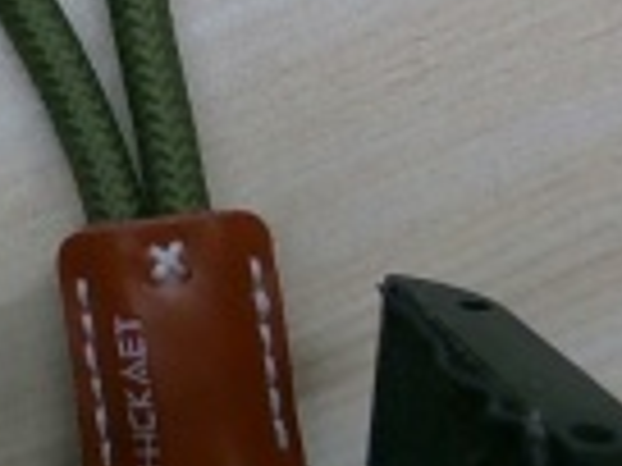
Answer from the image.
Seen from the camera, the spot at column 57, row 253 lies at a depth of 0.12 metres.
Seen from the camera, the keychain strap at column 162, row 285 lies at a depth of 0.11 metres.
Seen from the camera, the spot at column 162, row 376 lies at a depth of 0.11 metres.
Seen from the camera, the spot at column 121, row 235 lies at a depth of 0.11 metres.
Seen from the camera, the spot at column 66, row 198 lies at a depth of 0.12 metres.
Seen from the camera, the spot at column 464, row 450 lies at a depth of 0.08 metres.
